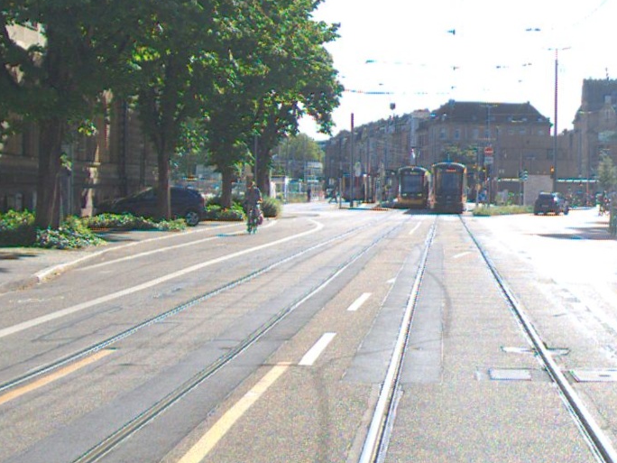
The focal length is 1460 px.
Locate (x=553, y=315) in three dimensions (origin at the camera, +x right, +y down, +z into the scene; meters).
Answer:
(3.16, 1.04, 18.65)

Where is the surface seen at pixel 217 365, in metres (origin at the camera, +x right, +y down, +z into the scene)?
(-0.82, 1.18, 13.73)

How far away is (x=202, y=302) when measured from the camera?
2060cm

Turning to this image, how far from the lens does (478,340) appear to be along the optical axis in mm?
15679

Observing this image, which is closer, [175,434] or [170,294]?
[175,434]

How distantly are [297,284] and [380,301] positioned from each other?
4.32m

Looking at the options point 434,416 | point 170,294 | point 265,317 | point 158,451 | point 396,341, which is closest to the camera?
point 158,451

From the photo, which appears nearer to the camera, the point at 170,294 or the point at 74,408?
the point at 74,408

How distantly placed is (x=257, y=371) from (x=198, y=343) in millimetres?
2489

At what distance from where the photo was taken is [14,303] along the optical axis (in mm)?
22702

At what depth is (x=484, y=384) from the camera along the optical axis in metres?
12.0

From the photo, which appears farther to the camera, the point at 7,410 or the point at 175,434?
the point at 7,410

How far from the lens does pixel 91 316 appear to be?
1936cm

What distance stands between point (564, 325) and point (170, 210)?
39.0m

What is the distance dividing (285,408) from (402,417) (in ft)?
2.98

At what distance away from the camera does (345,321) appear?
17832 mm

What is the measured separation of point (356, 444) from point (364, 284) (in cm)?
1571

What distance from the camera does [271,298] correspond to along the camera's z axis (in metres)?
21.6

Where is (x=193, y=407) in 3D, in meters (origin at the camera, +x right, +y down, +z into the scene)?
(-0.81, 1.21, 10.77)

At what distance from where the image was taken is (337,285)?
24.9m

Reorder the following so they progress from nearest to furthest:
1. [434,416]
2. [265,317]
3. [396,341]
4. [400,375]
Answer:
1. [434,416]
2. [400,375]
3. [396,341]
4. [265,317]

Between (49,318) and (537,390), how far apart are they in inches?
369

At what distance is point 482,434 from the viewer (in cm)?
954
